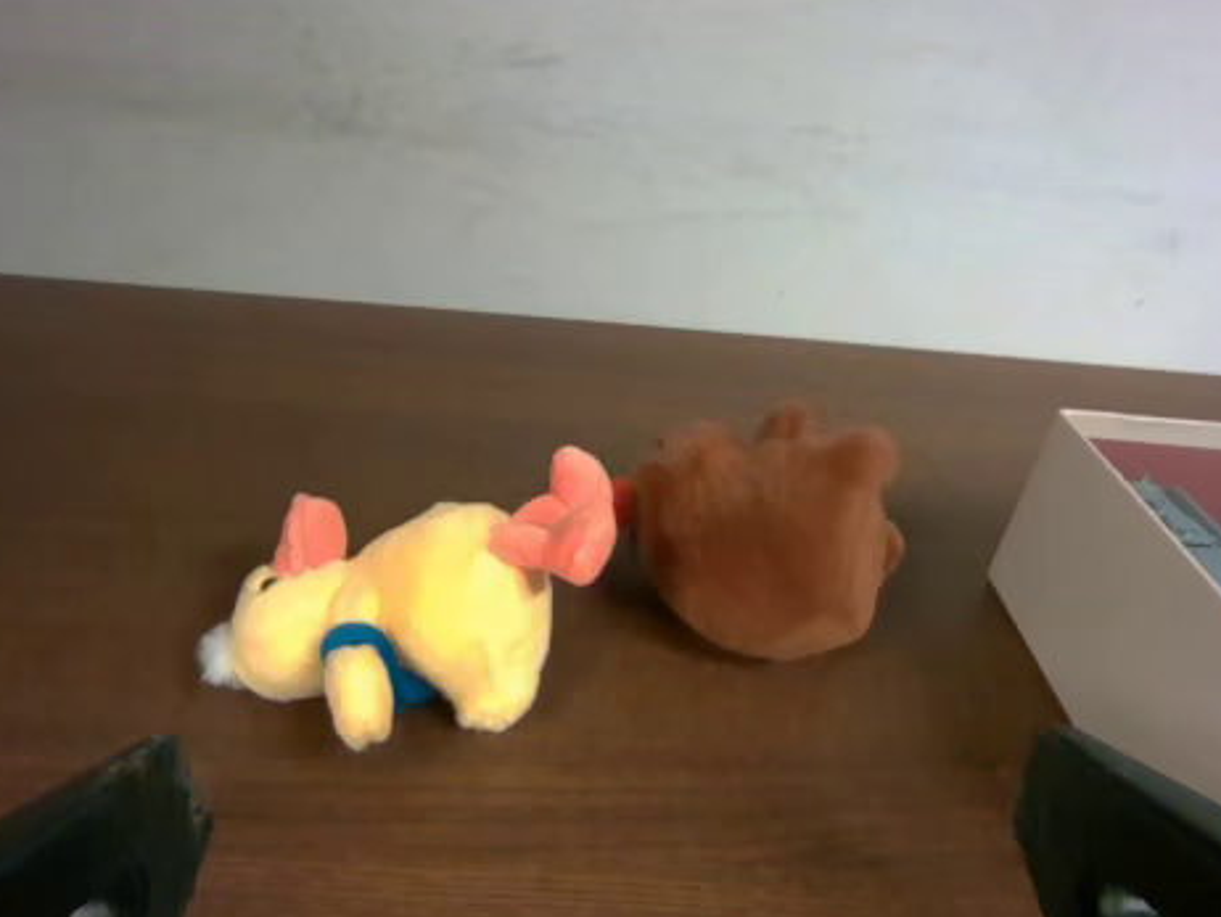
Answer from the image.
Input: the depth at the brown plush toy, in inches?
Output: 12.8
Input: Tell me the width of the brown plush toy in the real world. Report lengths in inches.
Output: 3.8
